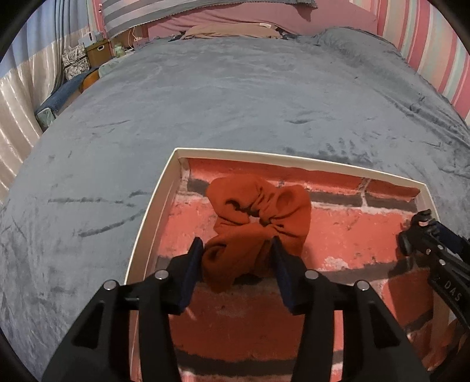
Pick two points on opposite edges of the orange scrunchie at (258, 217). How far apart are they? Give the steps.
Physical size ≈ 6.9 cm
Opposite edges: (215, 232), (307, 237)
Size in pixels = sqrt((307 - 215)^2 + (237 - 232)^2) = 92 px
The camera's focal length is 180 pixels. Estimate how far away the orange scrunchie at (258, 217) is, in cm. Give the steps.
Depth = focal length * physical size / size in pixels = 180 * 6.9 / 92 = 13.5 cm
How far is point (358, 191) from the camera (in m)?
0.176
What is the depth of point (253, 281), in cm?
12.7
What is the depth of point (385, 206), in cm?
16.4
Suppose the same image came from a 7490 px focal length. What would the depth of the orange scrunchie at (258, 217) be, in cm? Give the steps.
Depth = focal length * physical size / size in pixels = 7490 * 6.9 / 92 = 561.8 cm
